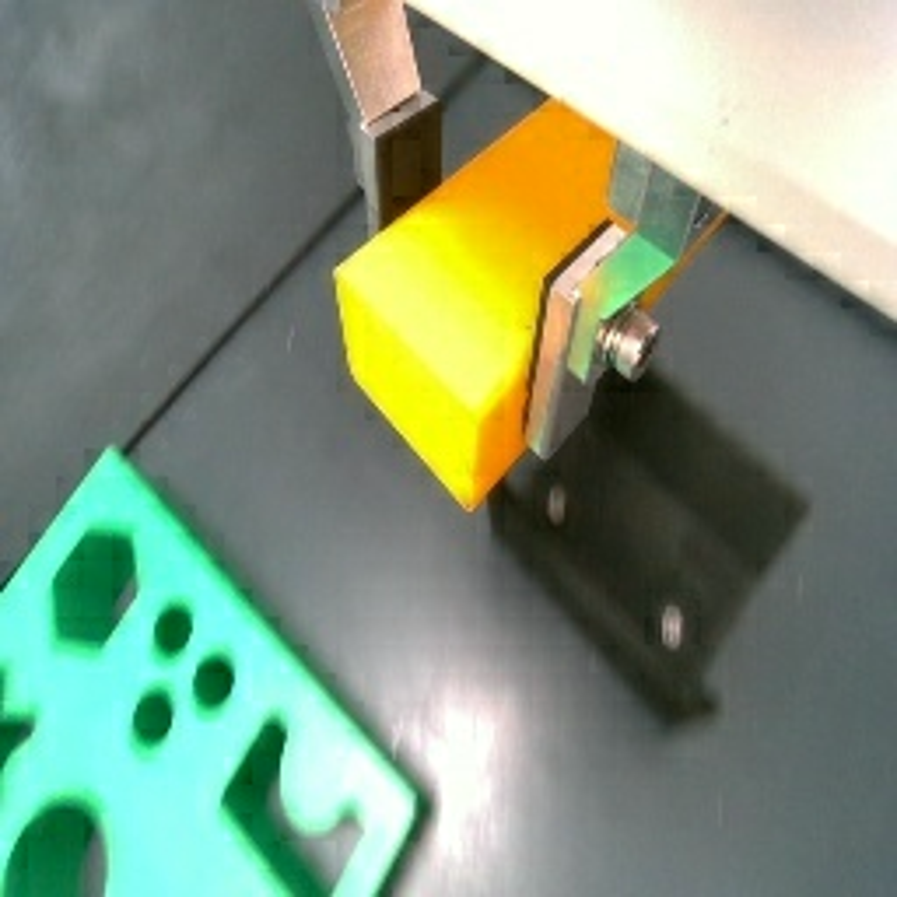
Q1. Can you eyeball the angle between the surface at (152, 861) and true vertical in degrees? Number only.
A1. 90

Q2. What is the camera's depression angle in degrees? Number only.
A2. 65

